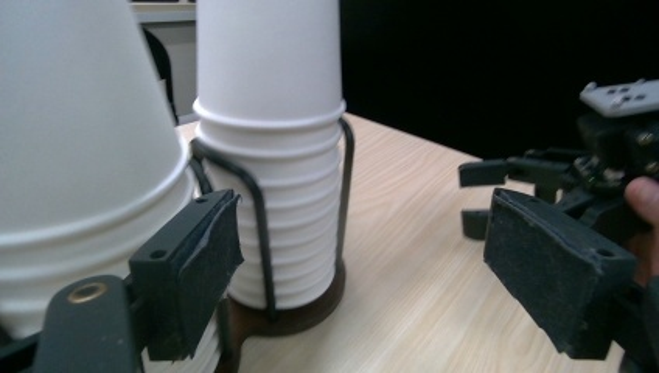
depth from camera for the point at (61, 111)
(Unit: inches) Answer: 3.8
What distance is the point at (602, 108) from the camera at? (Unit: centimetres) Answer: 22.0
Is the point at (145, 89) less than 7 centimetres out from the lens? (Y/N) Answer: N
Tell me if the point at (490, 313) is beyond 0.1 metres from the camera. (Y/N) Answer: Y
